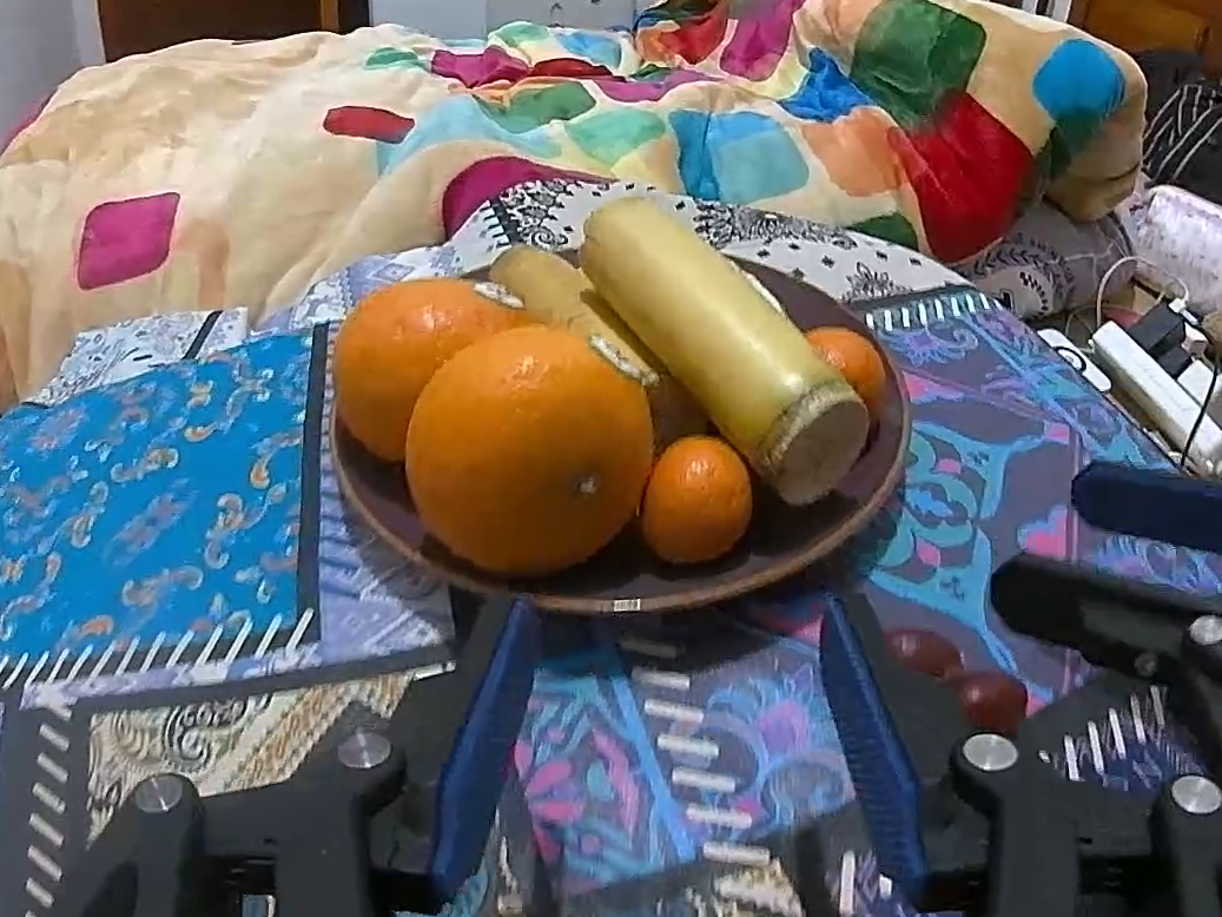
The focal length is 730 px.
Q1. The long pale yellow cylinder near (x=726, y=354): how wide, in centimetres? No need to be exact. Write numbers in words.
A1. Four centimetres.

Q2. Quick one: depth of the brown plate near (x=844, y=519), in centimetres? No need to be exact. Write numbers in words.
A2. Twenty centimetres.

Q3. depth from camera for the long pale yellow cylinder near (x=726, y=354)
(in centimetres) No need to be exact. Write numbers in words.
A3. Nineteen centimetres.

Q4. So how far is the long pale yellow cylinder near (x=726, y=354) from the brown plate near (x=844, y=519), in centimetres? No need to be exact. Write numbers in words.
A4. Six centimetres.

